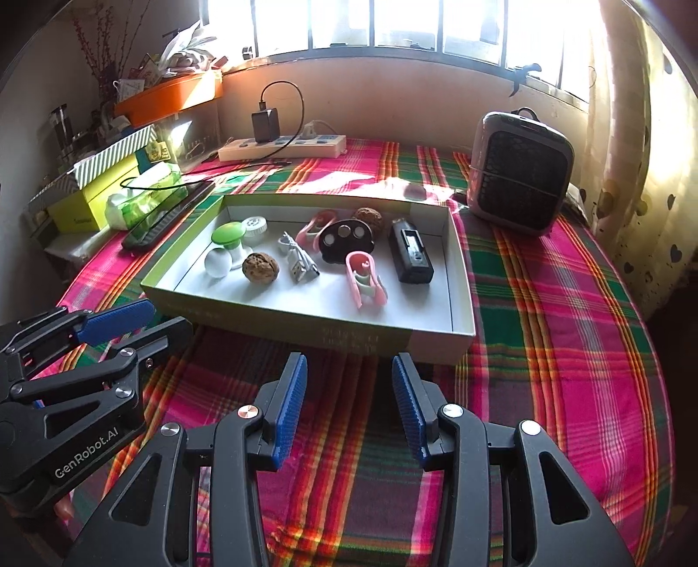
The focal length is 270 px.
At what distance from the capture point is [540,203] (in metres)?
0.226

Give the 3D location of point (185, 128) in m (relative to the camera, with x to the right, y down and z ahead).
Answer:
(-0.363, -0.369, 0.439)

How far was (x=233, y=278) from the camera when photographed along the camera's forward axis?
0.722 feet

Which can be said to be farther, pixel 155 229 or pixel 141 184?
pixel 141 184

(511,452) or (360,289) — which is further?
(360,289)

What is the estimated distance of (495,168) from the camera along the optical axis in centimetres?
23.1

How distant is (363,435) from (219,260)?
0.576ft

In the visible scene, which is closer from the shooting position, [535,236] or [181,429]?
[181,429]

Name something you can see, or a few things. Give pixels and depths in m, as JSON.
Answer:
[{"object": "black block", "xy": [410, 251], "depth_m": 0.209}, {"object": "plaid-covered table", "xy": [567, 349], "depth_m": 0.164}, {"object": "pink clip", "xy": [365, 279], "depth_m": 0.201}]

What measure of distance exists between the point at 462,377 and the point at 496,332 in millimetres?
51

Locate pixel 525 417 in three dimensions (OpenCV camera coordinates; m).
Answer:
(0.118, 0.082, 0.134)

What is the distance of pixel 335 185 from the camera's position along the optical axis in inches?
13.45

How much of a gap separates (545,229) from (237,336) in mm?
331

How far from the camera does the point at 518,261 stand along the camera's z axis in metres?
0.235

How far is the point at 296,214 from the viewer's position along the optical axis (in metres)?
0.268

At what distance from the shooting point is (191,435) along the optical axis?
0.221 feet

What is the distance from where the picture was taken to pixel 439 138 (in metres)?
0.486

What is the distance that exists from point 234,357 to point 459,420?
0.151m
